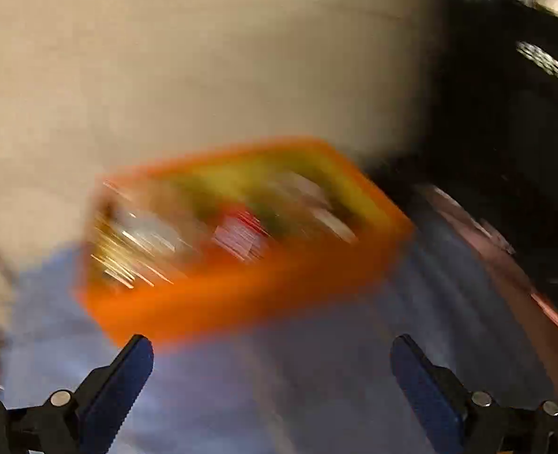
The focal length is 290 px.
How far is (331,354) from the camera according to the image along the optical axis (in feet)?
0.927

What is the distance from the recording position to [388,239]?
0.308 m

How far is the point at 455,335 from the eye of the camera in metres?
0.295

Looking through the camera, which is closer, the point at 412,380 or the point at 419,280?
the point at 412,380

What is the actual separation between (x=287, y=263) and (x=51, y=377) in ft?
1.008

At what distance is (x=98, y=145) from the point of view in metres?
0.331

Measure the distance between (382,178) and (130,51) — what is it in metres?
0.404

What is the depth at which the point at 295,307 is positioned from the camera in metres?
0.326

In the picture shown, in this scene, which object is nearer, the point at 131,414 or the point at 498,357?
the point at 131,414

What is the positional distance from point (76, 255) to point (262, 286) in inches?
12.28

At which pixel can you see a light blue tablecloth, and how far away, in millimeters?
(238, 441), 207 millimeters

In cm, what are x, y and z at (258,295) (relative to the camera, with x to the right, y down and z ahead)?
(-2.1, 6.9, 28.9)

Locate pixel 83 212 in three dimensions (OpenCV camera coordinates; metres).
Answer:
(-0.299, -0.031, 0.373)

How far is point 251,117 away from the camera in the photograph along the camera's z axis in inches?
15.49

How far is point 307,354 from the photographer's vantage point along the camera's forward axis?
0.283 metres

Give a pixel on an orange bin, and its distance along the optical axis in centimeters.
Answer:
(257, 295), 29.0 centimeters

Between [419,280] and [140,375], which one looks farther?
[419,280]

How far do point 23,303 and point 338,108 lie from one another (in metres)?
0.573

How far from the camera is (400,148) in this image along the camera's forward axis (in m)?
0.513
